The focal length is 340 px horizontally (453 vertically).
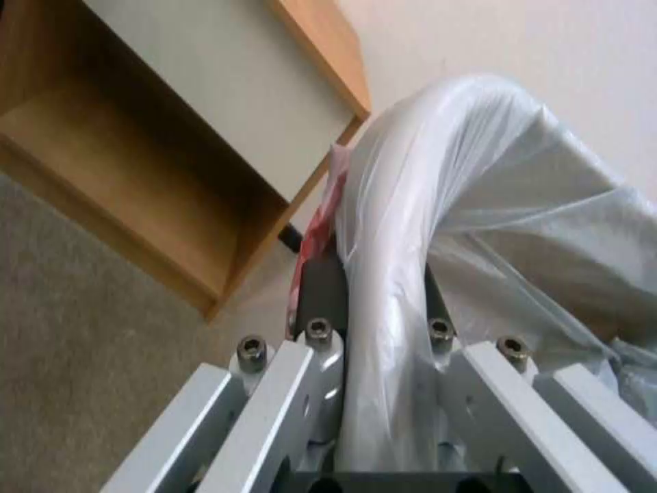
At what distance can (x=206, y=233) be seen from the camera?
0.696m

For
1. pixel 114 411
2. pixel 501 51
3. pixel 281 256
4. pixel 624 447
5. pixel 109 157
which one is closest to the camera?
pixel 624 447

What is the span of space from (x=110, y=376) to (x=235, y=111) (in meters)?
0.363

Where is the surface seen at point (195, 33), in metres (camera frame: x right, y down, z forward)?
(-0.165, -0.195, 0.412)

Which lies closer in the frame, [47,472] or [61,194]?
[47,472]

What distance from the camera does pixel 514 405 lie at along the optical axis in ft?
0.229

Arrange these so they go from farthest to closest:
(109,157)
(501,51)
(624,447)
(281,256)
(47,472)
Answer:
(281,256)
(501,51)
(109,157)
(47,472)
(624,447)

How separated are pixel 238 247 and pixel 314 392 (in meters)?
0.646

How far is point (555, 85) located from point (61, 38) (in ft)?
3.179

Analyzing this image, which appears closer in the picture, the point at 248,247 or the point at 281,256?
the point at 248,247

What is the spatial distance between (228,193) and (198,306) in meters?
0.235

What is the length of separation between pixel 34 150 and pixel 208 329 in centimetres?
35.5

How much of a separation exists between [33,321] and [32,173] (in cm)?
18.3

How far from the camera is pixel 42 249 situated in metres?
0.524

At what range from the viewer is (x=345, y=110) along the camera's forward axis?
1.474 feet

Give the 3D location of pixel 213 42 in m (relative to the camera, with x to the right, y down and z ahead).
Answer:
(-0.144, -0.188, 0.417)

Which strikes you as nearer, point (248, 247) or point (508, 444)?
point (508, 444)

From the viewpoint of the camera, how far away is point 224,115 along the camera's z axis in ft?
1.514

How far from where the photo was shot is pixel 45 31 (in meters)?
0.466

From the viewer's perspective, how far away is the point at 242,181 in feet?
2.823

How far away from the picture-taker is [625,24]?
0.709 m

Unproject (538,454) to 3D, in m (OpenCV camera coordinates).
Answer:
(0.039, 0.029, 0.061)

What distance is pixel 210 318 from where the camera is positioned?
658 millimetres
